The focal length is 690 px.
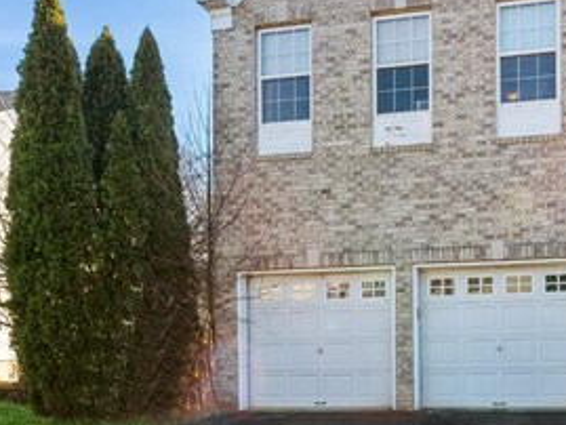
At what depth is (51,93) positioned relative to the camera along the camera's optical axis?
36.8 ft

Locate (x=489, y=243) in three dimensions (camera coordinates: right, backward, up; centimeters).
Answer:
(321, -1032, -47)

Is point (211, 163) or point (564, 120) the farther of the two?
point (211, 163)

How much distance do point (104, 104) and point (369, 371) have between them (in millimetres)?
6304

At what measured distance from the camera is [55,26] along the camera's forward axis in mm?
11431

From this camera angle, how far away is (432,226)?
1074cm

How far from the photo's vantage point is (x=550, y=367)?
32.7 feet

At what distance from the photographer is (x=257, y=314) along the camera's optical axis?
12.1 metres

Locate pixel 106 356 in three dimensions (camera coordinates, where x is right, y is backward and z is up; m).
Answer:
(-2.49, -10.73, -2.12)

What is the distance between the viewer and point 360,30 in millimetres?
11566

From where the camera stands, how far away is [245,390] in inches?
468

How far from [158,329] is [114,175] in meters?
2.44

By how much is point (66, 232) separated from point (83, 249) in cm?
34

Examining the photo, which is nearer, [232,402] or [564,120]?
[564,120]

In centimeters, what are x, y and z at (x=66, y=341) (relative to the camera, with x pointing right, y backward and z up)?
(-303, -1075, -189)

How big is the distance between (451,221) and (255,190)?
345 centimetres

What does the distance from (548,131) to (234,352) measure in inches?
251

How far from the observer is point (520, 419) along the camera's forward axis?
30.6ft

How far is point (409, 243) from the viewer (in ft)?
35.6

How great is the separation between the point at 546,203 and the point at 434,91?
257 centimetres
